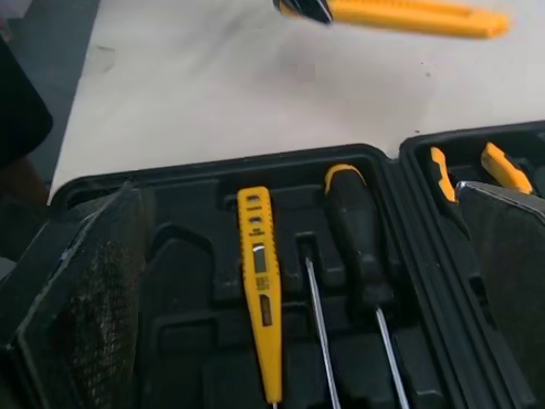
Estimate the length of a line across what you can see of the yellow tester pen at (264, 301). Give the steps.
Actual size ≈ 1.5 cm
Opposite edges: (247, 304), (280, 300)
Size in the image = √((280 − 247)² + (304 − 300)²) = 33 px
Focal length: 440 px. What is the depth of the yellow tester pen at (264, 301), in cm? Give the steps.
Distance = focal length × actual size / size in the image = 440 × 1.5 / 33 = 20.0 cm
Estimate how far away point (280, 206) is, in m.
0.244
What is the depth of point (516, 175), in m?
0.233
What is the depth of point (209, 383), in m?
0.181
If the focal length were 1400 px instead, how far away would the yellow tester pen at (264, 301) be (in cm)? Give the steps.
Distance = focal length × actual size / size in the image = 1400 × 1.5 / 33 = 63.6 cm
